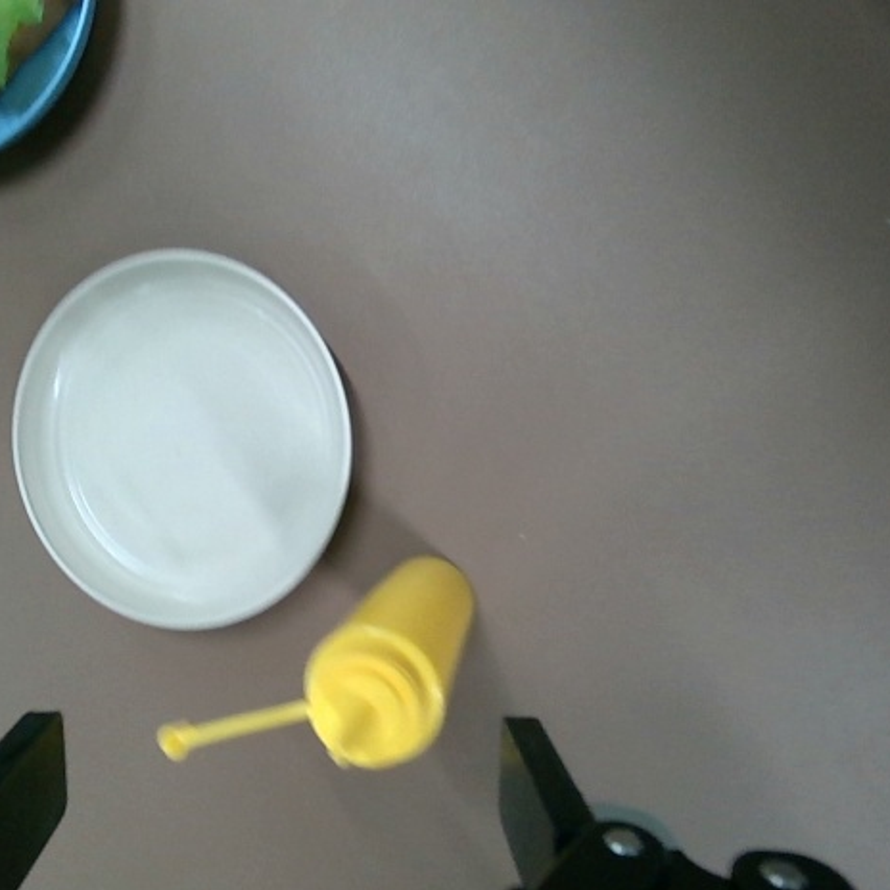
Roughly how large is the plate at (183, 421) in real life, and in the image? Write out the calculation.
Actual size ~ 19.9 cm
Edges: (182, 250), (182, 628)
Size in the image = 628 - 250 = 378 px
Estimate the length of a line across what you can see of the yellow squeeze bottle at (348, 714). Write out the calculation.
Actual size ~ 4.4 cm
Edges: (309, 657), (384, 767)
Size in the image = sqrt((384 - 309)**2 + (767 - 657)**2) = 133 px
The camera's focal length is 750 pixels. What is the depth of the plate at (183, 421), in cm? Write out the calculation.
Depth = focal length * actual size / size in the image = 750 * 19.9 / 378 = 39.5 cm
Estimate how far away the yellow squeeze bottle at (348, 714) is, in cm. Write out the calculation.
Depth = focal length * actual size / size in the image = 750 * 4.4 / 133 = 24.8 cm
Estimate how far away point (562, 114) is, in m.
0.355
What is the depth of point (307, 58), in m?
0.386
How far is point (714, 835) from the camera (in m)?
0.353
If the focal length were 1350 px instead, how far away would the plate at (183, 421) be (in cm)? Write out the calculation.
Depth = focal length * actual size / size in the image = 1350 * 19.9 / 378 = 71.1 cm
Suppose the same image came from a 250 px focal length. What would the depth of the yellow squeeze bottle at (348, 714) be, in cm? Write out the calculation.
Depth = focal length * actual size / size in the image = 250 * 4.4 / 133 = 8.3 cm
